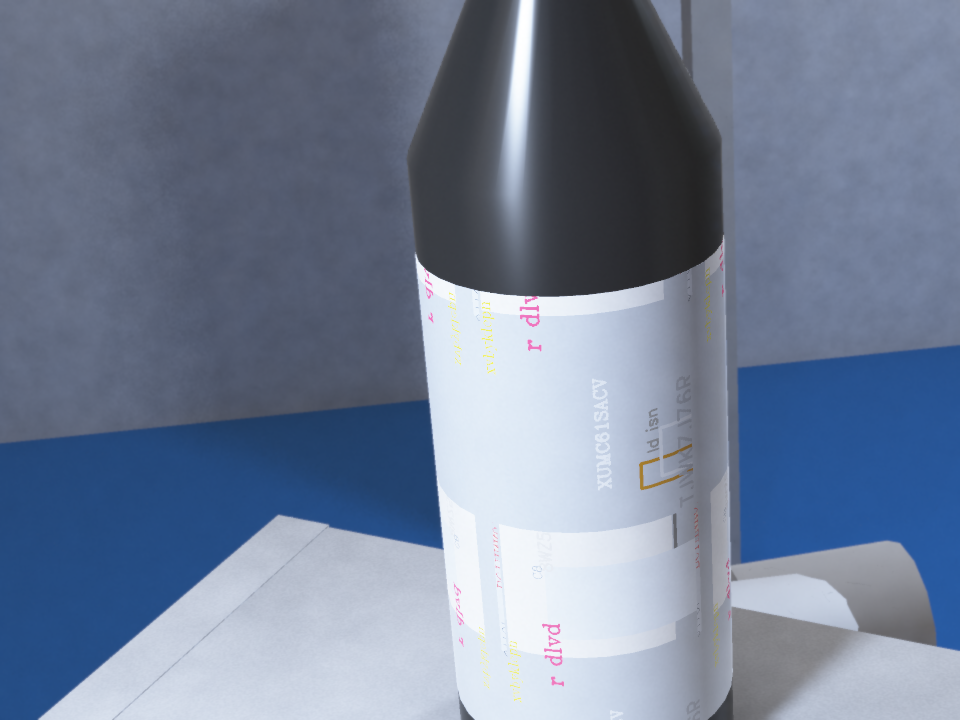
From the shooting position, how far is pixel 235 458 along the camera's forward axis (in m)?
3.739

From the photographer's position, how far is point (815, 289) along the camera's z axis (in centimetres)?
390.3

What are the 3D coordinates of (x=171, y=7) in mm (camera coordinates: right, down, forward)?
(-623, -712, 3539)

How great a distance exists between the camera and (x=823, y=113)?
374.0 centimetres

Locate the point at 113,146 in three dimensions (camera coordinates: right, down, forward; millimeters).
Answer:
(-762, -444, 3645)

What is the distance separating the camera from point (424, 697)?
43.8 cm

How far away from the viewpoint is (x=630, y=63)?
0.338 metres

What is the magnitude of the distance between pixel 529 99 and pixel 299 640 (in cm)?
19.0

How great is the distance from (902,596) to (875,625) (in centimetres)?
2.5

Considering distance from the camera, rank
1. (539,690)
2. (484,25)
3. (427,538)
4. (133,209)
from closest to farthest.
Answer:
(484,25) < (539,690) < (427,538) < (133,209)

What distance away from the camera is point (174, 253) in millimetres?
3750

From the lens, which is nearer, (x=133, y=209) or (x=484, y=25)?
(x=484, y=25)

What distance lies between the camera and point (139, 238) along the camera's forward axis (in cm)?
373.0

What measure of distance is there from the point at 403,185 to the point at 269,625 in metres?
3.287

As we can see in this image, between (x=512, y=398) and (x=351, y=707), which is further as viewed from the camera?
(x=351, y=707)

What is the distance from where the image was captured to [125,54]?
3570 mm

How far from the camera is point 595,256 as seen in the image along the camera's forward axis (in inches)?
13.35

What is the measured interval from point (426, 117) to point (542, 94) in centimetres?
3.1

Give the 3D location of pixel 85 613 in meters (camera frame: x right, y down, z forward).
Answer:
(-0.722, 0.464, 3.208)

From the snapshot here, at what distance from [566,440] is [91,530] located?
3255mm

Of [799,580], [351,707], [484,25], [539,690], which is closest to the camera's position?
[484,25]

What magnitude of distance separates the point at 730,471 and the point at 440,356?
2.506 meters

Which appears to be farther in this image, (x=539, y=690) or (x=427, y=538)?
(x=427, y=538)
